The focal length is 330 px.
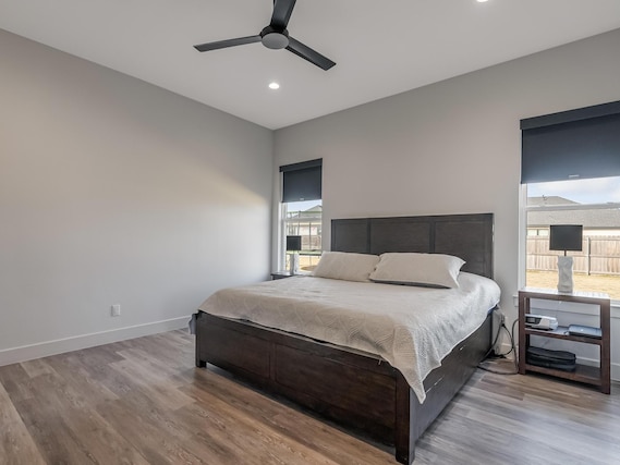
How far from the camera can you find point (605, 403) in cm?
252

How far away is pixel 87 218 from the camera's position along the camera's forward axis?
11.1 feet

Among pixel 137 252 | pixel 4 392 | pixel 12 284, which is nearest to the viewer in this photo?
pixel 4 392

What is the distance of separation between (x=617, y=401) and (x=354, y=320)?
2.19 m

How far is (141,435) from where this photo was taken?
6.42ft

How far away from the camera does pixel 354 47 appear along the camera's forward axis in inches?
124

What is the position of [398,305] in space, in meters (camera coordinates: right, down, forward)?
(0.60, 0.50, 2.29)

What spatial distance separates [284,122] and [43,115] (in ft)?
10.3

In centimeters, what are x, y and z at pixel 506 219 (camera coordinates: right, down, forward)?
(200, -13, 348)

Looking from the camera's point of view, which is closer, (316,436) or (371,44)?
(316,436)

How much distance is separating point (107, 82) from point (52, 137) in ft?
2.85

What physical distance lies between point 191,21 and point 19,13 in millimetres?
1410

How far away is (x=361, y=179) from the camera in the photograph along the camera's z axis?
4.55m

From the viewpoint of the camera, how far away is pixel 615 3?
2633mm

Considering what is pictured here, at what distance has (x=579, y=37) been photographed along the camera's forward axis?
3072mm

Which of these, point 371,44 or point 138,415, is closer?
point 138,415

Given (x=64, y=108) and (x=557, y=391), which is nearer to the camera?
(x=557, y=391)

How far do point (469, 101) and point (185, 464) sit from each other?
410 cm

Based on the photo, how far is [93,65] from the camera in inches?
135

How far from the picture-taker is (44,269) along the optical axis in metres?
3.10

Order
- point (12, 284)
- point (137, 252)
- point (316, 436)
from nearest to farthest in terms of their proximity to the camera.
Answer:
point (316, 436) → point (12, 284) → point (137, 252)

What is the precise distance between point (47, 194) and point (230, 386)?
2549mm

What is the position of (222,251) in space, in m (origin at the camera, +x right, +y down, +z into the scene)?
(-1.28, 0.27, 4.77)
